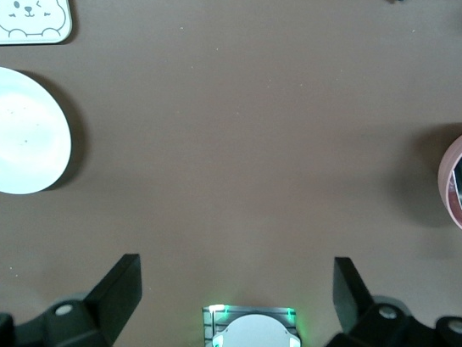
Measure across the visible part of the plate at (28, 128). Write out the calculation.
Actual span ≈ 20.7 cm
Edges: (29, 78), (29, 193)
Span in pixels = 193 - 78 = 115 px
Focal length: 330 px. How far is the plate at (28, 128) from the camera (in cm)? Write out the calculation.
Distance from the camera = focal length * actual span / span in pixels = 330 * 20.7 / 115 = 59.4 cm
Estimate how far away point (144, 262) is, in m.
0.664
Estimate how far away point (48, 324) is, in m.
0.099
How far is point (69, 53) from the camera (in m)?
0.549
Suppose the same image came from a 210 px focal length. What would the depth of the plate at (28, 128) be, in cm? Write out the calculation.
Distance from the camera = focal length * actual span / span in pixels = 210 * 20.7 / 115 = 37.8 cm
